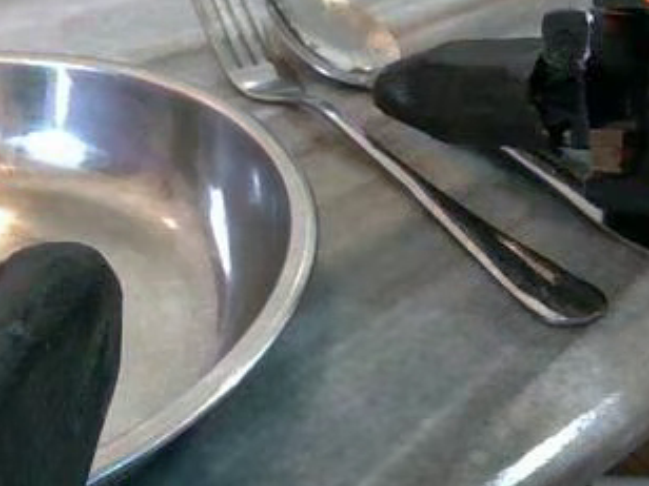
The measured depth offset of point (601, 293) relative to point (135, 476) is 51 millimetres.
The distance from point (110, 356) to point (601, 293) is 145 millimetres.
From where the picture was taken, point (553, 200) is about 247 millimetres away.
